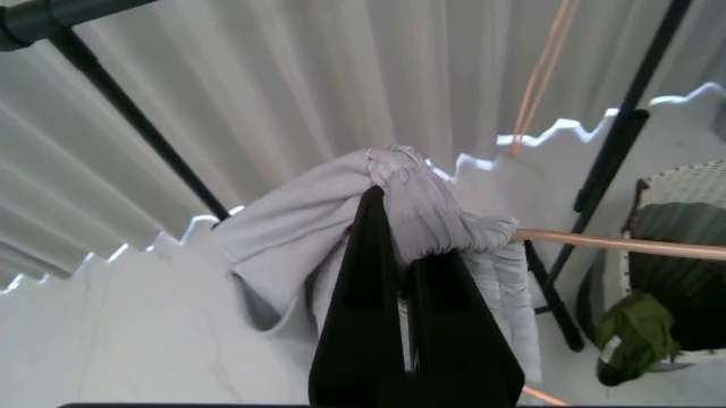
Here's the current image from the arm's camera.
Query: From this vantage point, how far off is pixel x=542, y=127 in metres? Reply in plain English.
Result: From the lens, pixel x=542, y=127 is about 1.41 m away.
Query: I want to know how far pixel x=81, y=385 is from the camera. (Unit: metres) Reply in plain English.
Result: As far as I can tell, pixel x=81, y=385 is 1.28 m from the camera.
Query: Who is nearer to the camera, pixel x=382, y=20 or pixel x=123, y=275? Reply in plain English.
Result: Out of pixel x=382, y=20 and pixel x=123, y=275, closest to the camera is pixel x=382, y=20.
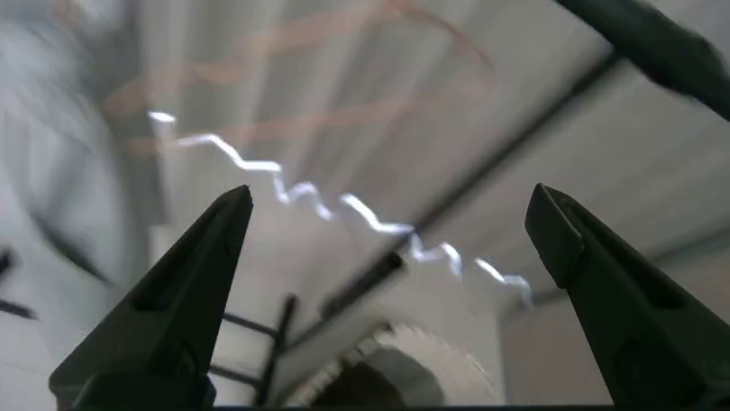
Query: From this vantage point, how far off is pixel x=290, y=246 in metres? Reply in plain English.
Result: From the lens, pixel x=290, y=246 is about 1.23 m away.
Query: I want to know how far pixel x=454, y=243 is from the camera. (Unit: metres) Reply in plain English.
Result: As far as I can tell, pixel x=454, y=243 is 1.43 m from the camera.
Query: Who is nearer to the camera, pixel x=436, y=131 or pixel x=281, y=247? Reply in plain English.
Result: Out of pixel x=436, y=131 and pixel x=281, y=247, closest to the camera is pixel x=436, y=131.
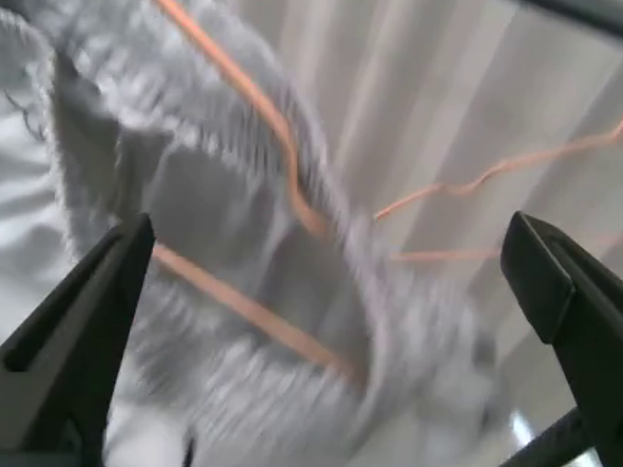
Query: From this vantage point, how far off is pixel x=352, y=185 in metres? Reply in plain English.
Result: From the lens, pixel x=352, y=185 is about 1.24 m away.
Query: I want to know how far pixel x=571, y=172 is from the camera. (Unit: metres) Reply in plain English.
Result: As far as I can tell, pixel x=571, y=172 is 0.95 m from the camera.
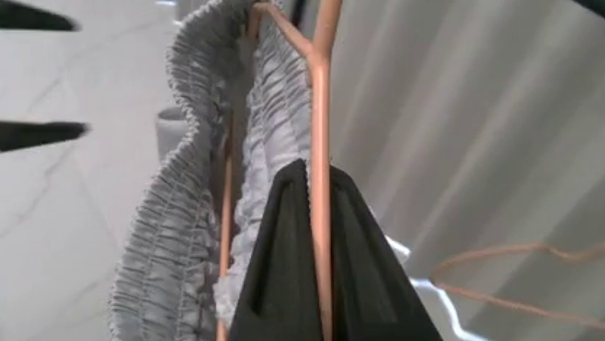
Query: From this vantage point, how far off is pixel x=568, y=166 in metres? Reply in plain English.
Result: From the lens, pixel x=568, y=166 is about 1.03 m away.
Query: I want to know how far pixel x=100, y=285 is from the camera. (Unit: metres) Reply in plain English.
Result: As far as I can tell, pixel x=100, y=285 is 1.22 m from the camera.
